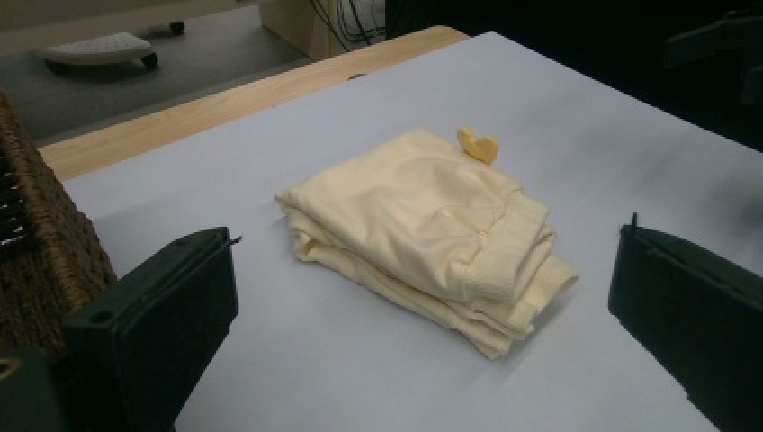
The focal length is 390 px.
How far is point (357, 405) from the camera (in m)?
0.232
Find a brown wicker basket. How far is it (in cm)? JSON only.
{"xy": [56, 272], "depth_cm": 15.4}
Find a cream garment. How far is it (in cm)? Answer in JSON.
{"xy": [420, 220], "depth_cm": 28.9}
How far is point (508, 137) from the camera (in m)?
0.433
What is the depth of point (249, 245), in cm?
30.8
